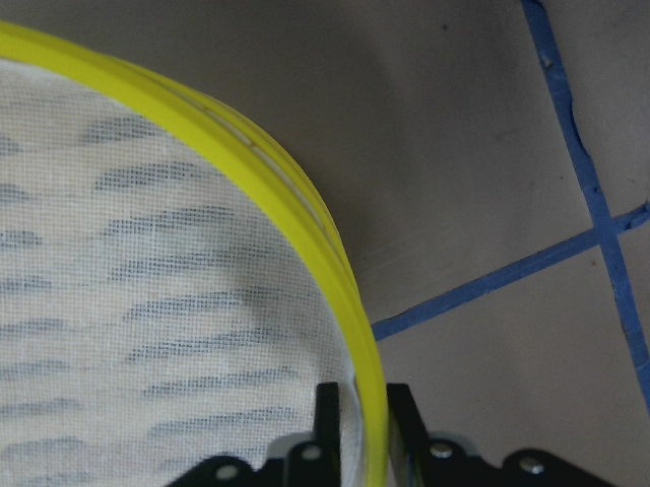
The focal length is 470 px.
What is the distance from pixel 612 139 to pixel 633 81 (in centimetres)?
2.9

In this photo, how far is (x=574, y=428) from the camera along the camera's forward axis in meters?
0.270

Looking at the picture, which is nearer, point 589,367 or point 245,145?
point 245,145

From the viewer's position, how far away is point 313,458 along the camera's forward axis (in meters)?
0.110

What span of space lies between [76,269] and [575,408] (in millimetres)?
264

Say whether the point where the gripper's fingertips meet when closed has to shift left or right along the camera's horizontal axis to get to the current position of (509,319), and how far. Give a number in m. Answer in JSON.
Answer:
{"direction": "right", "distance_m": 0.085}

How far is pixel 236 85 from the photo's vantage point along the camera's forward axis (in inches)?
8.55

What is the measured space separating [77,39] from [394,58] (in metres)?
0.143

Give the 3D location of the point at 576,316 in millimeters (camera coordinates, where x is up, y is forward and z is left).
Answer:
(-41, 255, -133)

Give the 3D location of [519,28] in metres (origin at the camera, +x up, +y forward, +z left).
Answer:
(0.100, 0.221, -0.089)

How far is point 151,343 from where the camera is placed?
155mm

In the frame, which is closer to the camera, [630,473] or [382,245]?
[382,245]

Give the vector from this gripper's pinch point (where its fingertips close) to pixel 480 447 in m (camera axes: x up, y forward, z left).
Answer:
(-0.059, 0.108, -0.075)

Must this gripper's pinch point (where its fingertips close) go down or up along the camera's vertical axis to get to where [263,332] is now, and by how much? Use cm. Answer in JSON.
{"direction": "up", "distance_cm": 3.0}

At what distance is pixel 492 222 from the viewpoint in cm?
24.0

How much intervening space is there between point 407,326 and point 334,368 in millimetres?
108

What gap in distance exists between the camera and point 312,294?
0.465 feet

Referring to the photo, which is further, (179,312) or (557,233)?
(557,233)

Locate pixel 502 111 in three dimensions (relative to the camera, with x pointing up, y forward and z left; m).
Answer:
(0.063, 0.229, -0.083)

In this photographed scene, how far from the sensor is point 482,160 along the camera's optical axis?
23.3 centimetres

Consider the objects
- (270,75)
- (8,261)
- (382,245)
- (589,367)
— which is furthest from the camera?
(589,367)

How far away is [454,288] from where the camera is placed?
0.808 feet

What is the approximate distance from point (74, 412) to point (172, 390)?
35 millimetres

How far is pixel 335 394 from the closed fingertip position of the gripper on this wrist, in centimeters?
1.9

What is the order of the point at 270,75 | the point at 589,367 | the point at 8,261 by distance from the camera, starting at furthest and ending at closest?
the point at 589,367 > the point at 270,75 > the point at 8,261

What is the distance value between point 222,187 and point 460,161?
0.137 metres

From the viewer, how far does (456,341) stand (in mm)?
253
